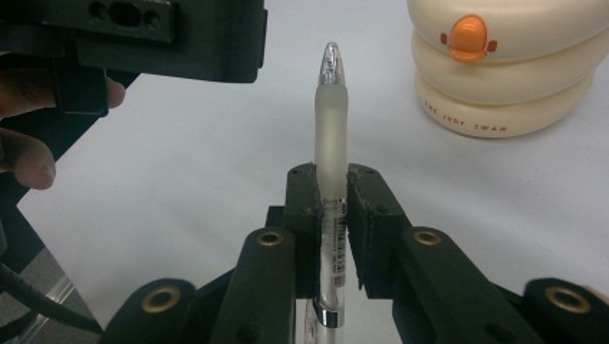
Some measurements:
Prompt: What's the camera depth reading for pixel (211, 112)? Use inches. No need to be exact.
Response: Around 13 inches

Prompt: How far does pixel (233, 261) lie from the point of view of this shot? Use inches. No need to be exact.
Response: Around 9 inches

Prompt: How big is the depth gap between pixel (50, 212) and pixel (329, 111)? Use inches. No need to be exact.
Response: Around 10 inches

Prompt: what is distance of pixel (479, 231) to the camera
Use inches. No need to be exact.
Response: Around 7 inches

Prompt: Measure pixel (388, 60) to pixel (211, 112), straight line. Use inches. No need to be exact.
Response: Around 7 inches

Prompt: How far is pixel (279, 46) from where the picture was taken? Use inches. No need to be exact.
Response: Around 13 inches

